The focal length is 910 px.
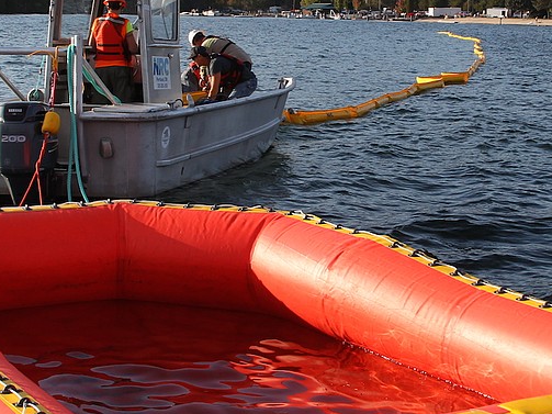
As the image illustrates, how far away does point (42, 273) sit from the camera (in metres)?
7.33

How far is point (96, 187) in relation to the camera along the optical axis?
10257 millimetres

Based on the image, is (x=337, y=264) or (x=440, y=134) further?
(x=440, y=134)

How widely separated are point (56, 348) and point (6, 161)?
3.02m

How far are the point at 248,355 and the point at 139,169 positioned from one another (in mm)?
4130

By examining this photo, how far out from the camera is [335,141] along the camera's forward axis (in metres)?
17.0

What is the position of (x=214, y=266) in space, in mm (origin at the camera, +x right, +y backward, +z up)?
(-480, -7295, -460)

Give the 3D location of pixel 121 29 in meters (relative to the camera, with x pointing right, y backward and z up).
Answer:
(-1.94, -11.45, 2.24)

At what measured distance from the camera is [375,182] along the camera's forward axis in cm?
1332

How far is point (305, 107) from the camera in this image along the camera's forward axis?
76.8 feet

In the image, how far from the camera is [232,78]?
13.5 metres

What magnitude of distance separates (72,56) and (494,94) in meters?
19.0

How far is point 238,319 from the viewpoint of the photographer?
7.36 m

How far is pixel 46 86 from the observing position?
11257 millimetres

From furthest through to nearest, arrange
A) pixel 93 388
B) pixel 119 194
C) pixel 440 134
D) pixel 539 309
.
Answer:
1. pixel 440 134
2. pixel 119 194
3. pixel 93 388
4. pixel 539 309

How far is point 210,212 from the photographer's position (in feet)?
24.4

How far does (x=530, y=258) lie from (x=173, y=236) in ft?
13.2

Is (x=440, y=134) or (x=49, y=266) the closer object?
(x=49, y=266)

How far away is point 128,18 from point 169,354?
5.99 meters

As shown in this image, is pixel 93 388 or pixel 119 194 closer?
pixel 93 388

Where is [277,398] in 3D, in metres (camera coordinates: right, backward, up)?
(0.01, -6.11, -1.24)

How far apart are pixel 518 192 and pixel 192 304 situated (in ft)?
21.6

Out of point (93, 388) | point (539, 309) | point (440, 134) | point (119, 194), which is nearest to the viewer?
point (539, 309)
